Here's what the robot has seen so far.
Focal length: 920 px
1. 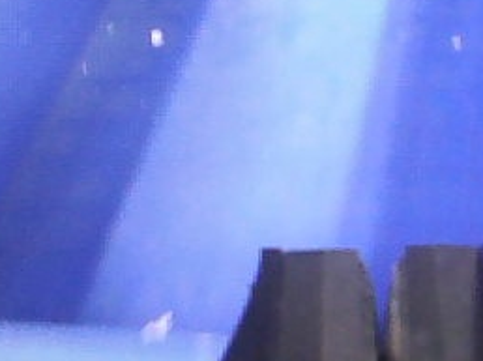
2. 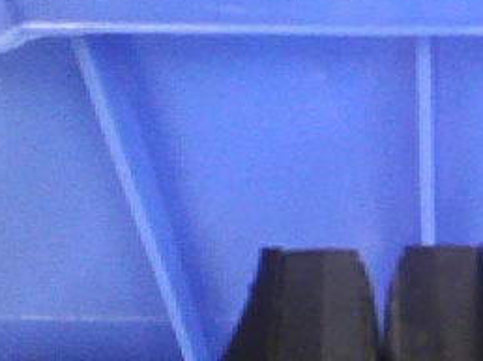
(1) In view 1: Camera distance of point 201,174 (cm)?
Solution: 50.2 centimeters
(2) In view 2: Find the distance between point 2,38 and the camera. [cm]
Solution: 17.2 centimeters
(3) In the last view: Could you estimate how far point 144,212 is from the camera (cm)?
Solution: 21.5 centimeters
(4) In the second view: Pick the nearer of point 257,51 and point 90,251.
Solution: point 257,51
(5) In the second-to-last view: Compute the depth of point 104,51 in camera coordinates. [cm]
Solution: 58.2 centimeters
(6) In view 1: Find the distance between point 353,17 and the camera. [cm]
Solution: 56.1 centimeters
